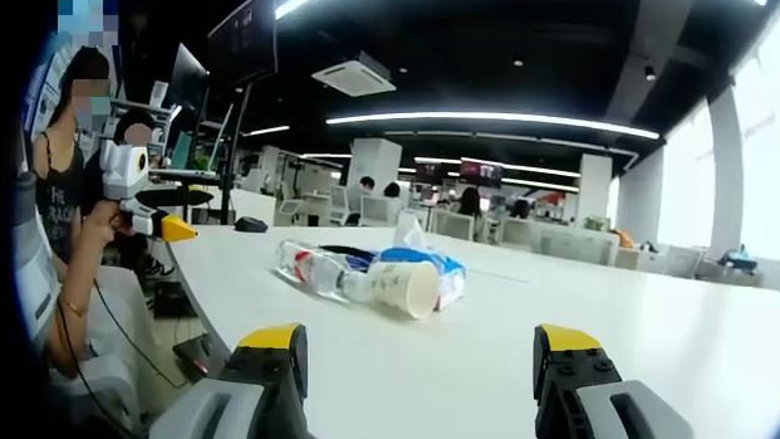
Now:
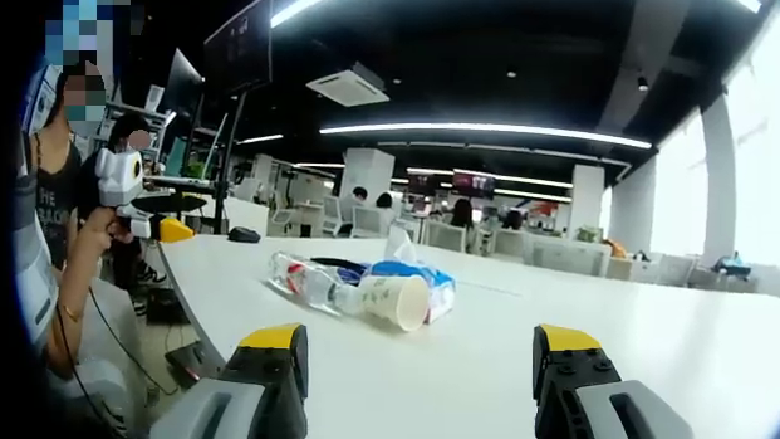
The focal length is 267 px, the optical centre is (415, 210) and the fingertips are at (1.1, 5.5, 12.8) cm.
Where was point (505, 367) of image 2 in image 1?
[515, 355]
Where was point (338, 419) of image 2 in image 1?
[345, 408]
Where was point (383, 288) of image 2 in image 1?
[392, 274]
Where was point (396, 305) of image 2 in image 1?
[405, 292]
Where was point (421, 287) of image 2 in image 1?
[431, 274]
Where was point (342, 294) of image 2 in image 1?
[350, 282]
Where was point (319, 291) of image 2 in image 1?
[327, 278]
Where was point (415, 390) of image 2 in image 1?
[425, 378]
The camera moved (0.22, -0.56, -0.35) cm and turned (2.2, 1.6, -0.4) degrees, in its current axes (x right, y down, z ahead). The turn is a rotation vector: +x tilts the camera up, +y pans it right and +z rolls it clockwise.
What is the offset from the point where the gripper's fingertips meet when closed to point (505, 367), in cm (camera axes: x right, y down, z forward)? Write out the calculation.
Match in image 1: (515, 355)
Lens distortion: too large to triangulate
Depth by eye: about 25.3 cm
Right of the camera: about 10.2 cm
Down from the camera: about 17.9 cm
Offset = (right, down, depth) - fingertips = (10.2, 17.9, 25.3) - (1.1, 5.5, 12.8) = (9.1, 12.4, 12.5) cm
Between the fingers? no
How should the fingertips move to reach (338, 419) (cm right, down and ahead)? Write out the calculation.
Match in image 1: (345, 408)
Lens distortion: too large to triangulate
Depth by eye: about 14.4 cm
Right of the camera: about -5.6 cm
Down from the camera: about 15.2 cm
Offset = (right, down, depth) - fingertips = (-5.6, 15.2, 14.4) - (1.1, 5.5, 12.8) = (-6.7, 9.7, 1.6) cm
Between the fingers? no
